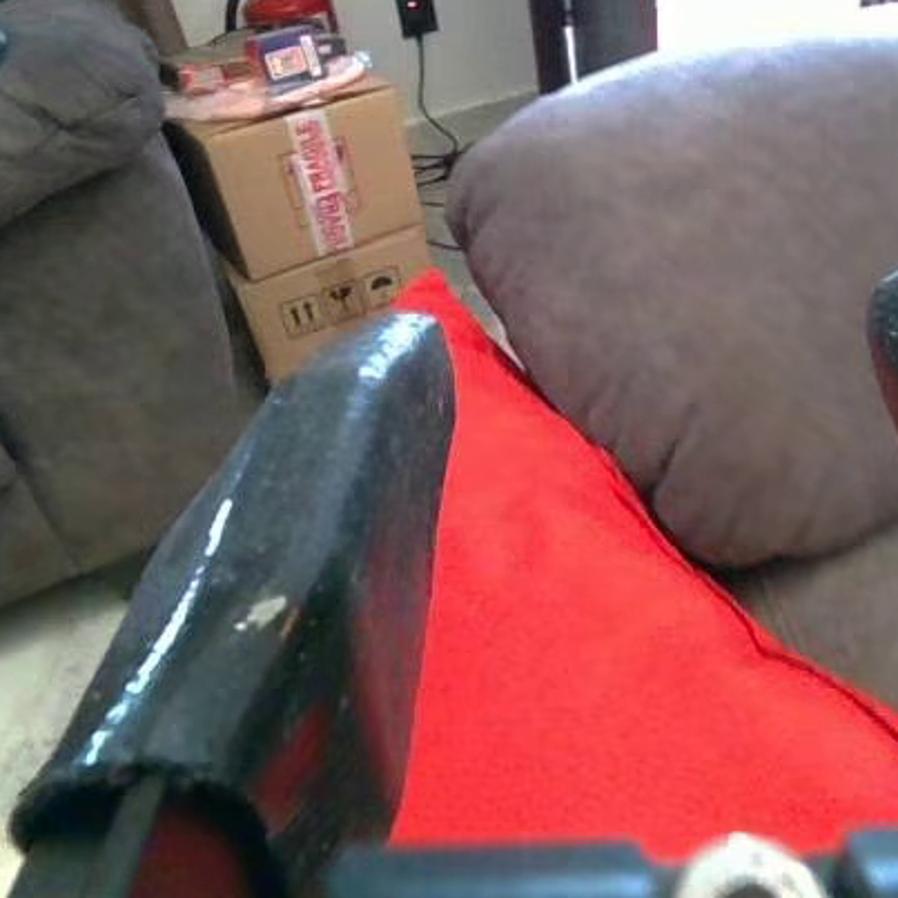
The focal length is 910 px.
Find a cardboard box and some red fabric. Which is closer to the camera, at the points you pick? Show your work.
Cardboard box: pixel (297, 188), depth ≈ 102.2 cm
Red fabric: pixel (604, 700), depth ≈ 26.5 cm
Compare the depths: 26.5 < 102.2
Closer: red fabric
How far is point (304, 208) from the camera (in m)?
1.034
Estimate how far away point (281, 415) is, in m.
0.070
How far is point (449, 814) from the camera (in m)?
0.271
